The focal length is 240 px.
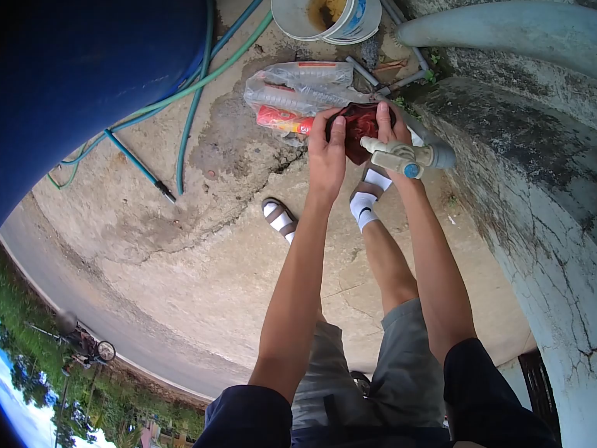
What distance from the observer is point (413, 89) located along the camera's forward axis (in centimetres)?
63.0

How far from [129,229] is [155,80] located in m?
1.085

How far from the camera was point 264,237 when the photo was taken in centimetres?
107.4

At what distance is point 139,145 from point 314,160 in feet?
3.069

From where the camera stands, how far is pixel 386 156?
0.701 feet

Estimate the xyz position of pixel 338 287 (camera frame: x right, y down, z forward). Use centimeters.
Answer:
(21.2, 34.0, 123.8)

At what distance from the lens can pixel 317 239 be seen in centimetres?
32.3

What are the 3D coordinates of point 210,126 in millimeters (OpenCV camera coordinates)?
(-340, -368, 804)

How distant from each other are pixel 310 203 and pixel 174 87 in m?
0.735

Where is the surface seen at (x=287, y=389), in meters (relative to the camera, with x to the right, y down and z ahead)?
(-0.019, 0.207, 0.246)

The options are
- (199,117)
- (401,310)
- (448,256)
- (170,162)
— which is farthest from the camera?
(170,162)

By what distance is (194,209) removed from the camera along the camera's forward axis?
3.482ft

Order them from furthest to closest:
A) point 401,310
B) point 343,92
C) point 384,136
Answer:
point 343,92 → point 401,310 → point 384,136

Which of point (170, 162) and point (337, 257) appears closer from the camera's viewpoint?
point (170, 162)

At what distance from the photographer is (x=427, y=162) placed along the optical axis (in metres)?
0.256

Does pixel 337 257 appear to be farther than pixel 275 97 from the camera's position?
Yes

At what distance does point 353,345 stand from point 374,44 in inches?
75.66

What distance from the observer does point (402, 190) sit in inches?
13.25

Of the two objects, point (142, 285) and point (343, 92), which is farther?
point (142, 285)

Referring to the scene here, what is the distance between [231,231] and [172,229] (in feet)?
1.233

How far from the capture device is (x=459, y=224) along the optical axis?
83.8 centimetres

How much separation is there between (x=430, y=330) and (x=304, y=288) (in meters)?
0.191

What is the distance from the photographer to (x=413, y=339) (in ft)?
1.245
